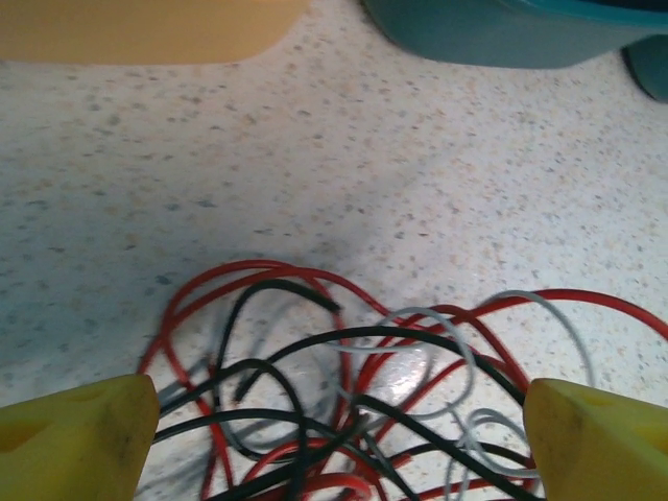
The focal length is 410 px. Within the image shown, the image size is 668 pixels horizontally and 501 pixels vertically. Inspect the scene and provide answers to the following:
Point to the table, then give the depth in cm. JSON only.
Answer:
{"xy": [313, 157], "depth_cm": 16.5}

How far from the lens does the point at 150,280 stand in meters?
0.142

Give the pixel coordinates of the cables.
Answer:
(344, 355)

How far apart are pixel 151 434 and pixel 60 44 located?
0.361ft

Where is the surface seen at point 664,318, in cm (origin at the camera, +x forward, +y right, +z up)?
(24.0, 19.7, -4.1)

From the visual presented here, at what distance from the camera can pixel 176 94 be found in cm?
14.7

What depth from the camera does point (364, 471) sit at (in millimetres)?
153

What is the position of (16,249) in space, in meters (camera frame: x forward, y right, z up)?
(0.128, -0.101, 0.000)

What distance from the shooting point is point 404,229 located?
0.587 feet

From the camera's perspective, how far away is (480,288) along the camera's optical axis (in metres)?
0.192

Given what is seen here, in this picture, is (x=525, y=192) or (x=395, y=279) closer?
(x=395, y=279)

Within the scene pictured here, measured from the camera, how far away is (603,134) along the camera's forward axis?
22.7 cm

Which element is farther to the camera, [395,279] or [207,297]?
[395,279]

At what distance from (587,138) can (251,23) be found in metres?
0.195

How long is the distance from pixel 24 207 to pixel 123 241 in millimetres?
31

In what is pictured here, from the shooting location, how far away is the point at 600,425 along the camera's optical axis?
6.8cm

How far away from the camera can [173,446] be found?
143 mm

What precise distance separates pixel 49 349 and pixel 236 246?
0.069 meters
